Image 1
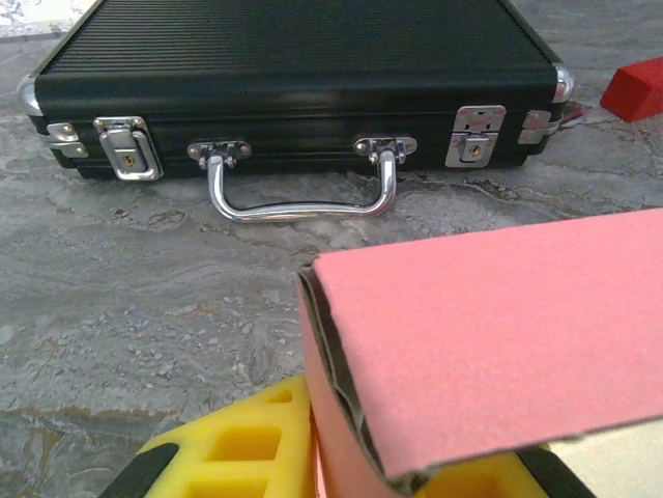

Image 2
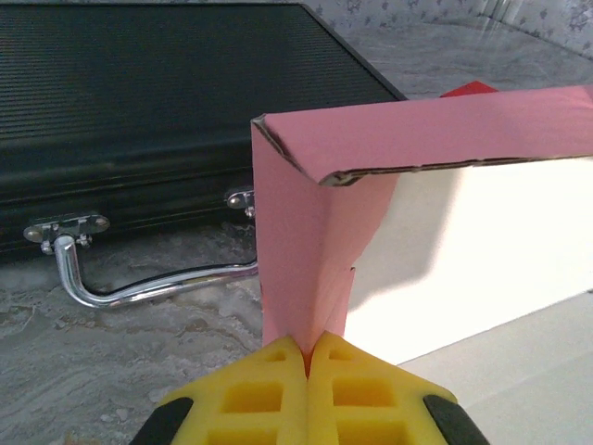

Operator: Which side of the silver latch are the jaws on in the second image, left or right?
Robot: Right.
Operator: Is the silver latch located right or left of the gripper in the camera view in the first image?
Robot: Right.
